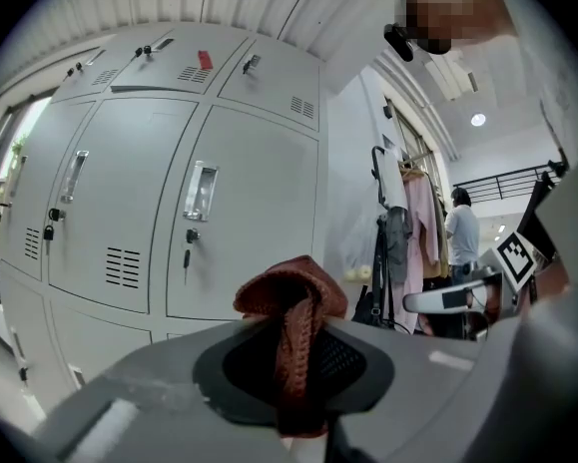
(1) Please compare point (154, 176) and point (399, 280) and say which is nearer to the camera.
1. point (154, 176)
2. point (399, 280)
Solution: 1.
(2) Please compare point (310, 245) and point (186, 240) and say which is nearer to the camera.
1. point (186, 240)
2. point (310, 245)
Solution: 1.
(3) Please compare point (257, 149) and point (404, 282) and say which is nearer to the camera.
1. point (257, 149)
2. point (404, 282)
Solution: 1.
(4) What's the depth of point (392, 171) in this frame?
1. 356 cm
2. 80 cm
3. 168 cm
Solution: 2.
